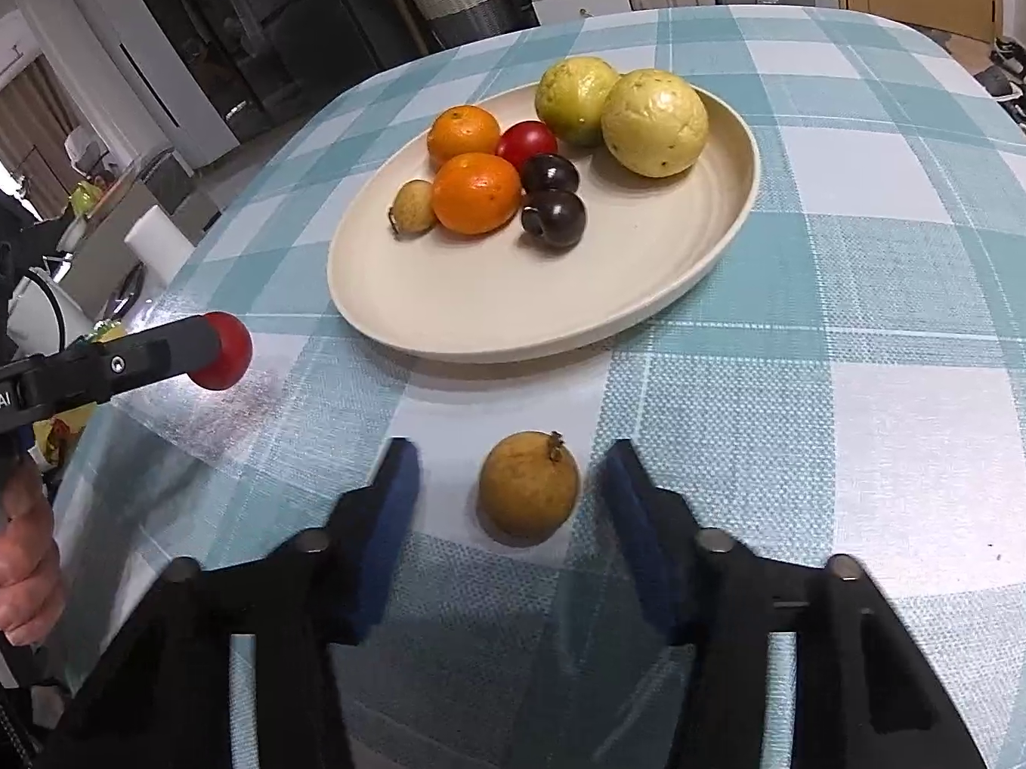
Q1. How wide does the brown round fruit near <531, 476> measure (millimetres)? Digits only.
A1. 25

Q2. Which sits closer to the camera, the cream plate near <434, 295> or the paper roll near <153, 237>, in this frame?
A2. cream plate

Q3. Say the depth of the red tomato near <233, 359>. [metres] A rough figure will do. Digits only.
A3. 0.15

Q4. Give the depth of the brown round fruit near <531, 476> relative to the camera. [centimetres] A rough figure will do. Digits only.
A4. 11

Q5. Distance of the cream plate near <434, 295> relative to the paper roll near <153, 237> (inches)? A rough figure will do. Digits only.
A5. 22

